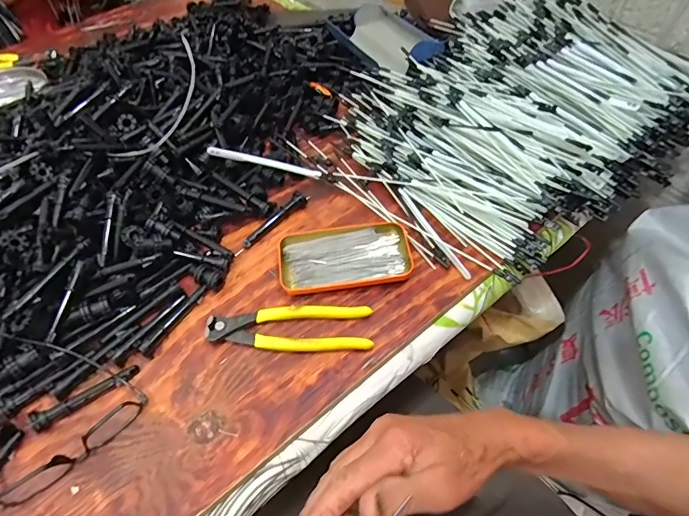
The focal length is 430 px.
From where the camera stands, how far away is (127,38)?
2.415ft

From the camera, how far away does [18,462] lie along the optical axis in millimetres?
386

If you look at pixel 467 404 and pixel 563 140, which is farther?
pixel 467 404

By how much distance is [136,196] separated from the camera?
1.703ft

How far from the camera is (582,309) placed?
30.28 inches

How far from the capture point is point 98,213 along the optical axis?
498mm

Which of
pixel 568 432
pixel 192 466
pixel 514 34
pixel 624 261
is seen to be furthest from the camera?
pixel 624 261

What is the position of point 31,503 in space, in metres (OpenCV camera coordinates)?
(-0.263, 0.207, 0.365)

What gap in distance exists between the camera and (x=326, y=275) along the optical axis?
1.573 feet

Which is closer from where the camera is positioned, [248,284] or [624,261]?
[248,284]

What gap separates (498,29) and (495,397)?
83.0 cm

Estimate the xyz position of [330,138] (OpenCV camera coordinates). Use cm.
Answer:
(-1.9, -17.1, 61.8)

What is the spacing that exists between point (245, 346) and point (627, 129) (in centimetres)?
52.0

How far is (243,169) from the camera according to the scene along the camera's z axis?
0.564 meters

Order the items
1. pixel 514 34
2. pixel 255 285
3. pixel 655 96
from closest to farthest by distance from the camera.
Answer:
pixel 255 285
pixel 655 96
pixel 514 34

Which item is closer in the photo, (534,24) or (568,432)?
(568,432)

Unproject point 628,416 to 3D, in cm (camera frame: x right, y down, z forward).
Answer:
(37.9, 21.1, 57.8)

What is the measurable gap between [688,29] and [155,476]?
2.837 feet

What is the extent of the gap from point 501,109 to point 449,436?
40.7 centimetres

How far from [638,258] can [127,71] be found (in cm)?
78.3

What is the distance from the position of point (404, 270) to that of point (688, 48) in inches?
21.67

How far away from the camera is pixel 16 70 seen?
77.5cm

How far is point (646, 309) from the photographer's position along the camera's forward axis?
1.967 feet
